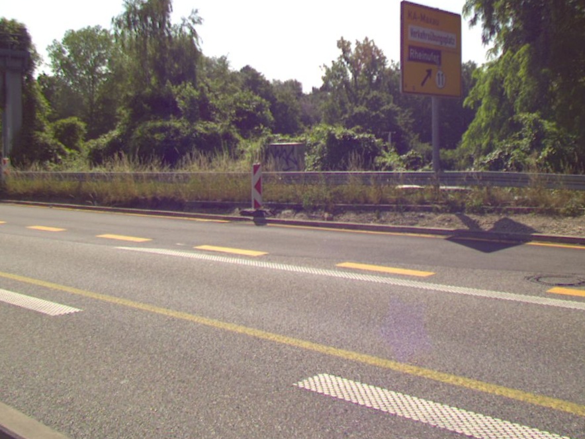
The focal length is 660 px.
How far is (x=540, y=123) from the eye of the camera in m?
17.6

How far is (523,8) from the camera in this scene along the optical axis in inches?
812

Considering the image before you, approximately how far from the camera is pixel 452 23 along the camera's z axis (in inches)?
571

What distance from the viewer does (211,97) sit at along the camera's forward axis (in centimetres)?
2879

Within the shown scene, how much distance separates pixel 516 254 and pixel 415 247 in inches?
65.7

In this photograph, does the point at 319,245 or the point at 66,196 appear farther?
the point at 66,196

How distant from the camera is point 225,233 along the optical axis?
43.2ft

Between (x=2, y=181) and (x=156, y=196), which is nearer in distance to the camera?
(x=156, y=196)

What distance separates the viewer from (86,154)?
3400cm

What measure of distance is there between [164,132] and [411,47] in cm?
1528

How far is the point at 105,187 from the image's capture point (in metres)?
20.8

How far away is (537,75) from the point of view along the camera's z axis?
20.6 meters

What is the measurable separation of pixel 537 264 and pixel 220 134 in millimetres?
19891

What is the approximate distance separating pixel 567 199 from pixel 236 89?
23127mm

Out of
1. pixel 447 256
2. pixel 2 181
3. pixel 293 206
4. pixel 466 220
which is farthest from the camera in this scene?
pixel 2 181

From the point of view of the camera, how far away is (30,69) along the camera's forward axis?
28947 mm

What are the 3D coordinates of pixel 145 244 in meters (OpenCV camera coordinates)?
(-2.62, 0.42, 11.97)

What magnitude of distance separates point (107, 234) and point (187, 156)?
42.8 ft

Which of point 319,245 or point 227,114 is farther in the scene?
point 227,114

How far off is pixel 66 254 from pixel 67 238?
8.07 feet

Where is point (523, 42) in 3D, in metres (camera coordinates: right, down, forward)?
(8.00, -5.92, 22.15)

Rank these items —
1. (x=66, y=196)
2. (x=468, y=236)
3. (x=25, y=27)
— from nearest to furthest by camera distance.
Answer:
1. (x=468, y=236)
2. (x=66, y=196)
3. (x=25, y=27)

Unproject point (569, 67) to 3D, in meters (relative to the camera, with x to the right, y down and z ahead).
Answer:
(8.68, -4.61, 20.11)
